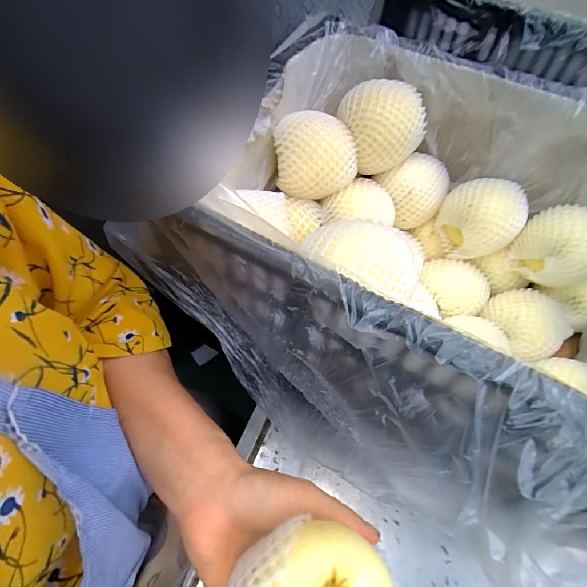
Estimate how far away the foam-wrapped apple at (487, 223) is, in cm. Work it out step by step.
Endpoints: (435, 219), (527, 219)
True span ~ 11.1 cm
Apparent span = 527 - 435 = 92 px
Focal length ~ 360 px
Distance from the camera = focal length * true span / apparent span = 360 * 11.1 / 92 = 43.4 cm
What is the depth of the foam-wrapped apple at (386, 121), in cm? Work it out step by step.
Endpoints: (380, 79), (380, 173)
True span ~ 10.9 cm
Apparent span = 173 - 79 = 94 px
Distance from the camera = focal length * true span / apparent span = 360 * 10.9 / 94 = 41.7 cm
